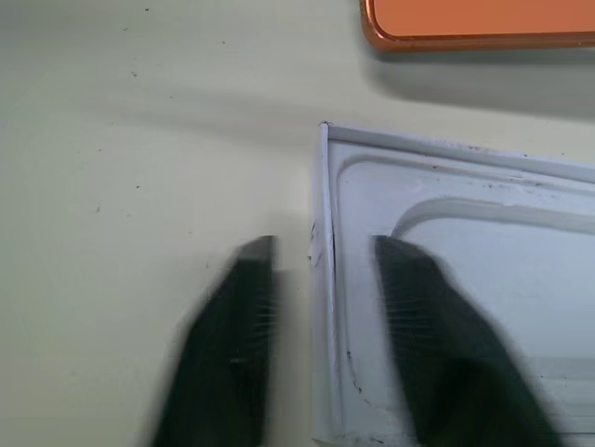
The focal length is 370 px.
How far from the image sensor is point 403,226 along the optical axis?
116 mm

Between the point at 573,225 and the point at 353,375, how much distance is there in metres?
0.10

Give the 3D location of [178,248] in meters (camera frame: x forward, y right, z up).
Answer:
(0.112, -0.035, -0.008)

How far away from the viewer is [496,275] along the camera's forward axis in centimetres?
12.0

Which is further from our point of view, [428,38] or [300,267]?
[428,38]

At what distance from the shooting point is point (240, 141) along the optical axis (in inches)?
5.34

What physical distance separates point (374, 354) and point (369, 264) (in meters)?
0.02

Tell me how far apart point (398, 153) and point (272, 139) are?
46 millimetres

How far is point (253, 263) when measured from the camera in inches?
3.13

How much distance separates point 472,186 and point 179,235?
0.327 ft

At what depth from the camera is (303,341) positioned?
9.6 cm

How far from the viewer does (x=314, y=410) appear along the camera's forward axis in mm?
88

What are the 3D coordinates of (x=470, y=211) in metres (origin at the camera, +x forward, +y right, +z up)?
(0.125, 0.061, 0.004)

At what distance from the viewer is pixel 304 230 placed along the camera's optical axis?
0.385 feet

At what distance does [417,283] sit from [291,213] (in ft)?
0.19

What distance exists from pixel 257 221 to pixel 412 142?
0.191 ft

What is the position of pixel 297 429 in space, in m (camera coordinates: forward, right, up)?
(0.085, 0.001, -0.048)

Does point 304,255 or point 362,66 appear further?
point 362,66

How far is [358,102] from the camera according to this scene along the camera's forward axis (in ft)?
0.51

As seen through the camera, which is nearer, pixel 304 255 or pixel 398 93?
pixel 304 255

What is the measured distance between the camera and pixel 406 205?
119mm
